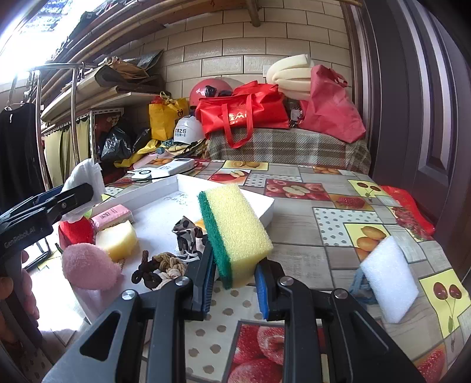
A helper must lay a rope straight from the camera to one object. Which requires the longest rope, the yellow-and-green sponge or the yellow sponge round?
the yellow sponge round
Would it be accurate to say the yellow-and-green sponge is farther from the camera than the yellow sponge round?
no
Would it be wrong to deny that the pink plush ball is to the right of the yellow-and-green sponge, from the camera's perspective?
no
If crop_x is updated from the yellow-and-green sponge's center x to the yellow sponge round's center x, does the crop move toward the left or right?
left
Which half of the picture would contain the yellow sponge round, right or left, after a flip that keeps the left and right edges where they are?
left
If you faced the camera, which of your ears, right or left, would be nearer to the blue-grey cloth near x=361, y=284?
left
